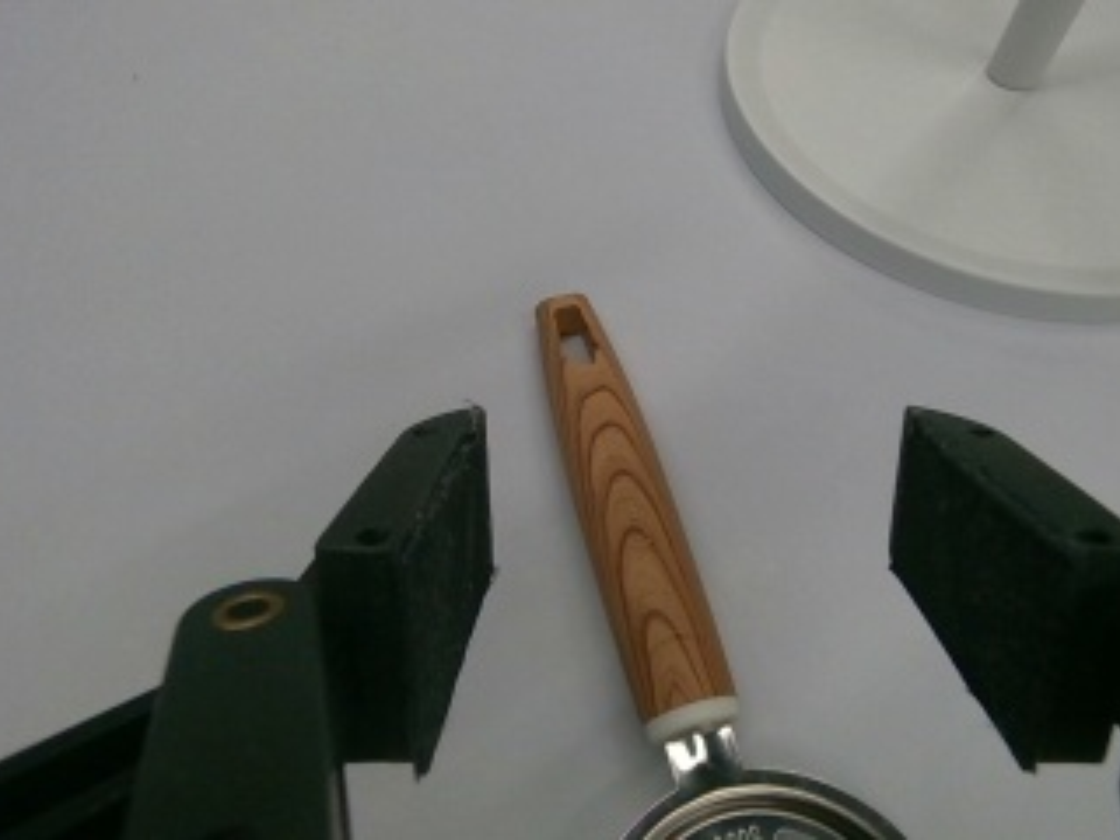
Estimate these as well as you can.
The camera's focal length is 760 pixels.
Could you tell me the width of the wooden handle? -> 0.9 inches
